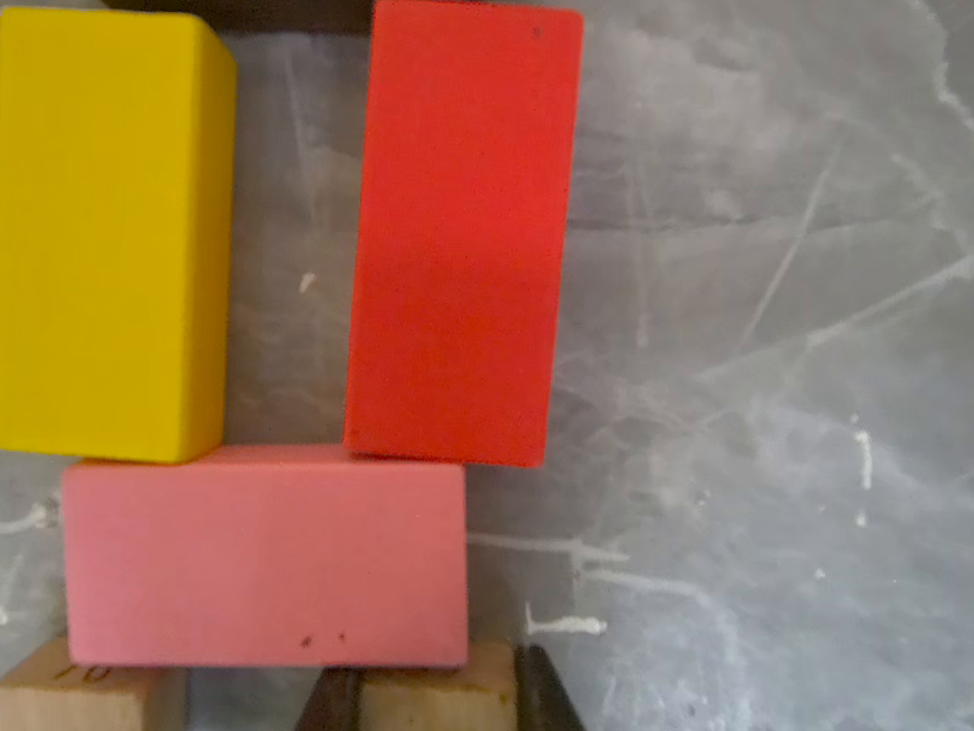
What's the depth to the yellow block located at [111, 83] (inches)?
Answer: ~3.2 in
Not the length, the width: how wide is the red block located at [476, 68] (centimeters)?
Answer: ~2.9 cm
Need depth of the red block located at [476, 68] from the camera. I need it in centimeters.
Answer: ~8.0 cm
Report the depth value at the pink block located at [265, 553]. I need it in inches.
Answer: ~3.3 in
